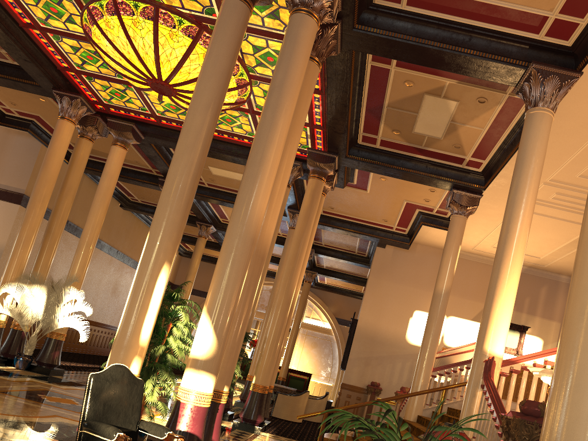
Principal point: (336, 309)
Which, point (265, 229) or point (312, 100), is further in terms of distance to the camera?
point (312, 100)

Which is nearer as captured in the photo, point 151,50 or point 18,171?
point 151,50

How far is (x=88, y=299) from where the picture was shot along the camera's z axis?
19147mm

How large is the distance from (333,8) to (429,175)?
5.00 metres

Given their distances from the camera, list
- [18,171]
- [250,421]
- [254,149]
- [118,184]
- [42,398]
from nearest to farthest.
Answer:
[254,149] < [42,398] < [250,421] < [18,171] < [118,184]

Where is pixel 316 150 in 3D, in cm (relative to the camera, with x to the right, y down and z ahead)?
(-41, -331, 1041)

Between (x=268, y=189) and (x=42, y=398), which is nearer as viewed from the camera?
(x=268, y=189)

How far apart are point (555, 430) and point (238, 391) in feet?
61.4

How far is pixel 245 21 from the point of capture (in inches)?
231

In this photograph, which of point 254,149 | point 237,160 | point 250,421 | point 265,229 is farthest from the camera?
point 237,160

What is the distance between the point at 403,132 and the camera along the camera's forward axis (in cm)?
953

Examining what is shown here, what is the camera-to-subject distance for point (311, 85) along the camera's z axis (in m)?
6.60

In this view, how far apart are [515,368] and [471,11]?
449 centimetres

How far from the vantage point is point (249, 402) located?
9.85 meters

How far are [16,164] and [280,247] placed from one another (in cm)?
983

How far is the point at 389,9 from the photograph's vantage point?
6517mm

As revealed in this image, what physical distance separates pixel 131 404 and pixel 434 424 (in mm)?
5357

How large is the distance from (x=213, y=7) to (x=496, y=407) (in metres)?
6.84

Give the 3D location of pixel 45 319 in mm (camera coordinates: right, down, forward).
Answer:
(-6087, 213, 10548)

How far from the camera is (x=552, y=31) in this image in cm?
626

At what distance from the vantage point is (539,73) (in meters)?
6.42

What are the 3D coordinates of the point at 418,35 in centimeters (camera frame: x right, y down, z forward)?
(107, -362, 660)

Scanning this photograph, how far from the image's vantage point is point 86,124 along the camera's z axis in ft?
37.4
